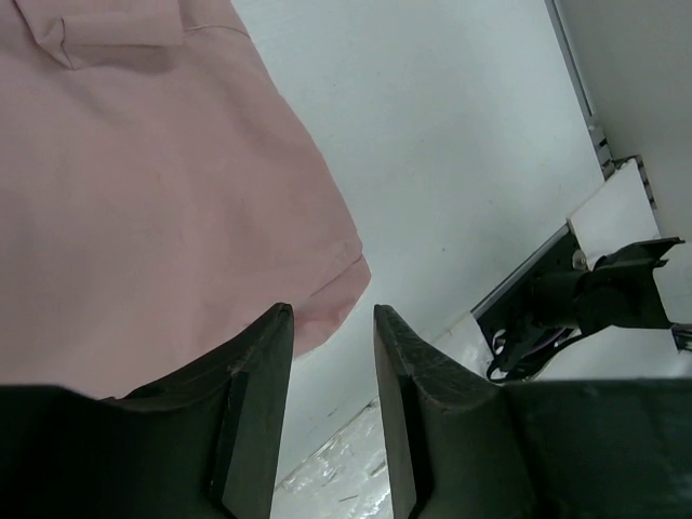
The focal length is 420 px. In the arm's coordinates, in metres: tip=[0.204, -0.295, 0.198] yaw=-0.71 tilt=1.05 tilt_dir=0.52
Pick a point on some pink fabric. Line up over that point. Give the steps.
Pink fabric: pixel (171, 202)
Where the gripper would land: (222, 304)
Gap right in the picture: about -0.034 m
Gap up in the picture: about 0.067 m
Picture right, in the arm's axes = (cos(yaw), sin(yaw)) = (cos(-0.71), sin(-0.71)) = (0.758, -0.652)
Picture up, in the arm's axes = (-sin(yaw), cos(yaw)) = (0.652, 0.758)
Move = gap right * picture right + gap up * picture up = -0.034 * (0.758, -0.652) + 0.067 * (0.652, 0.758) = (0.018, 0.073) m
Target = tip + move = (0.204, -0.295) + (0.018, 0.073) = (0.222, -0.222) m
Length of the move = sqrt(0.018^2 + 0.073^2) = 0.075 m
Already lined up (within 0.02 m)? 0.075 >= 0.02, so no
